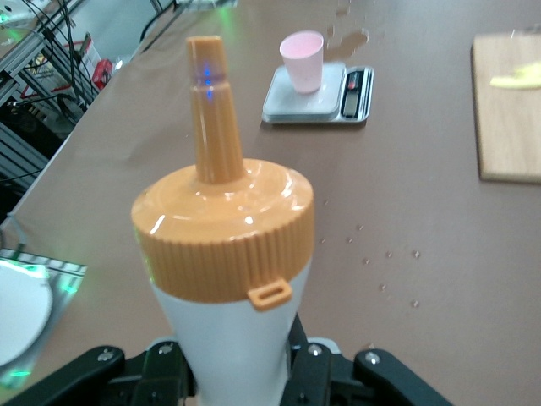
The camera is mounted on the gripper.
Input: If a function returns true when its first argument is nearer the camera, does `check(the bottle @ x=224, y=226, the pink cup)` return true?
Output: yes
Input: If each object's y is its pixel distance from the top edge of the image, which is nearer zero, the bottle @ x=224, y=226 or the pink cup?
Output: the pink cup
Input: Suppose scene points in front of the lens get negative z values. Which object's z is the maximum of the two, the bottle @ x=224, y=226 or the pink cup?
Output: the bottle
